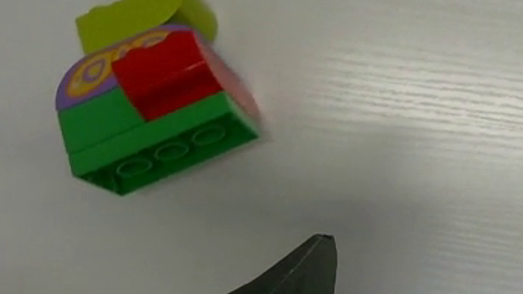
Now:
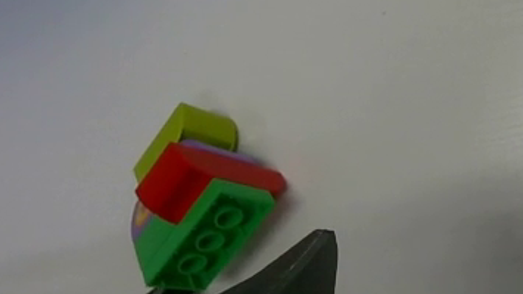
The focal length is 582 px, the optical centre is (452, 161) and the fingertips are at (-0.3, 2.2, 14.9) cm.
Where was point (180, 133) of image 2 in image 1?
[173, 11]
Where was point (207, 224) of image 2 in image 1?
[183, 136]
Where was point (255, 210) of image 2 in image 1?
[236, 133]
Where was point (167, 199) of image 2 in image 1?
[150, 91]
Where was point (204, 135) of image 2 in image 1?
[193, 22]
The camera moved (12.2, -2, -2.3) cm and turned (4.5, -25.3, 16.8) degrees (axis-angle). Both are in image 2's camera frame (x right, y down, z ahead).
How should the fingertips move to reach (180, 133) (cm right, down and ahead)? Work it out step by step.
Same point in image 1: (173, 11)
Lens distortion: small
Corrected for the turn = (173, 11) rotated by (-4.5, 25.3, -16.8) degrees = (427, 114)
Disparity in x = 427 - 180 = 247 px
Pixels from centre = 427 - 452 = -25 px
Depth = (focal length * move right - pixels from centre * move ahead) / disparity = (582 * 12.2 - (-25) * (-2.3)) / 247 = (7100.4 - 57.5) / 247 = 7042.9 / 247 = 28.5 cm
Right of the camera: about -13.5 cm
Down from the camera: about -1.4 cm
From the fingertips = (right, down, depth) - fingertips = (-13.5, -1.4, 28.5) - (-0.3, 2.2, 14.9) = (-13.2, -3.6, 13.6) cm
If I closed now, would that point be between the fingertips? no
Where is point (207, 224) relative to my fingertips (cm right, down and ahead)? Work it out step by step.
Same point in image 1: (183, 136)
Lens distortion: small
Corrected for the turn = (183, 136) rotated by (-4.5, 25.3, -16.8) degrees = (464, 218)
Disparity in x = 464 - 207 = 257 px
Pixels from centre = 464 - 452 = 12 px
Depth = (focal length * move right - pixels from centre * move ahead) / disparity = (582 * 12.2 - 12 * (-2.3)) / 257 = (7100.4 - (-27.6)) / 257 = 7128 / 257 = 27.7 cm
Right of the camera = (x - centre x) * depth / focal length = (207 - 452) * 27.7 / 582 = -11.7 cm
Down from the camera = (y - centre y) * depth / focal length = (224 - 161) * 27.7 / 582 = 3.0 cm
From the fingertips = (right, down, depth) - fingertips = (-11.7, 3.0, 27.7) - (-0.3, 2.2, 14.9) = (-11.4, 0.8, 12.8) cm
If I closed now, would that point be between the fingertips? no
